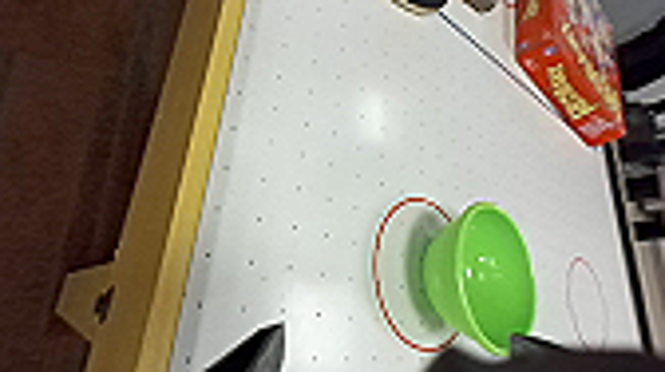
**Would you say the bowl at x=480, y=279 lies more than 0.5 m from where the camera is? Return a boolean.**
false

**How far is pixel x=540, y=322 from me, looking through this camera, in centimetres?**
I'd estimate 40.2 cm.

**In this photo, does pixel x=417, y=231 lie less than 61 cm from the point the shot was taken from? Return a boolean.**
true

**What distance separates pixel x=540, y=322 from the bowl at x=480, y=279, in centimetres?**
About 14.5 cm apart.

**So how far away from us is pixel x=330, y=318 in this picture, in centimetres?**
The depth is 23.6 cm.

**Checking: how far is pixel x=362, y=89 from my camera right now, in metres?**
Its depth is about 0.307 m.

